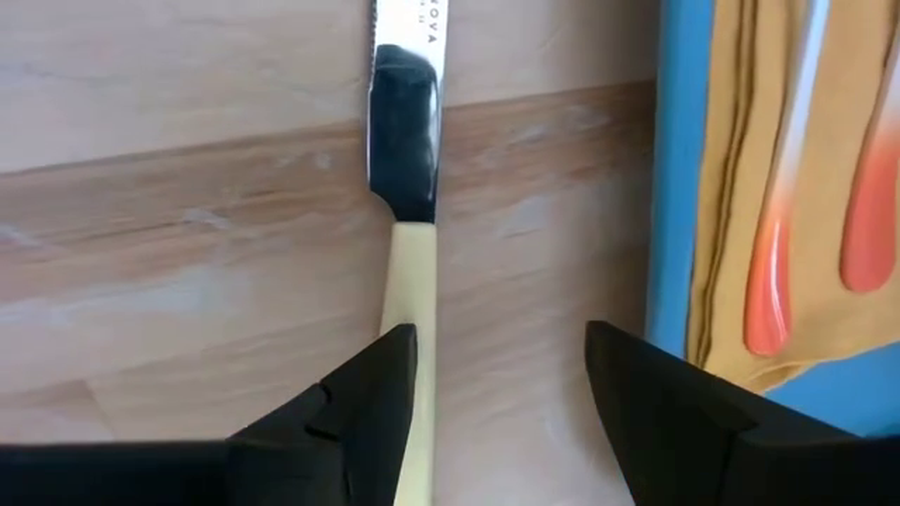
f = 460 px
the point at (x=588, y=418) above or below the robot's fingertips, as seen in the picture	Below
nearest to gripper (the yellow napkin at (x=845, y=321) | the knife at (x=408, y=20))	The knife
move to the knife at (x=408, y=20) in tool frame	Left: 0.8 inches / up: 2.7 inches / forward: 0.3 inches
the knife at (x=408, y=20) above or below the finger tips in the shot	Above
